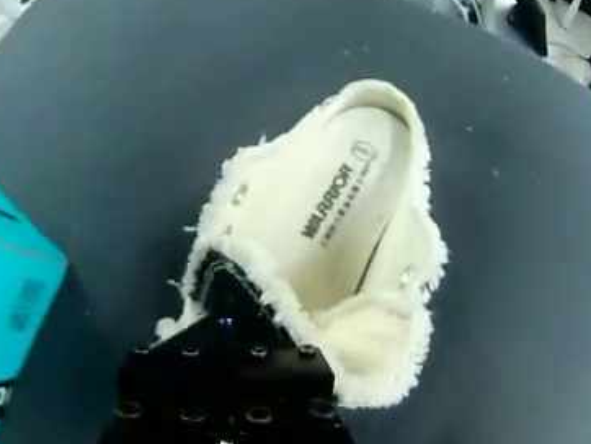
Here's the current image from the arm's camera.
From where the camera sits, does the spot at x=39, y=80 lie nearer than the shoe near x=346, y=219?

no

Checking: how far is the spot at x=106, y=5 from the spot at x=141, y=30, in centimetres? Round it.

10 cm

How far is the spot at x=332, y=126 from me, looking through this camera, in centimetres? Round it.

21 cm

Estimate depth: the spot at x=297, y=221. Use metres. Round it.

0.20 m

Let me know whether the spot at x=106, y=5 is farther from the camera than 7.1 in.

yes

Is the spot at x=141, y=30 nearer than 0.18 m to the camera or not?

no

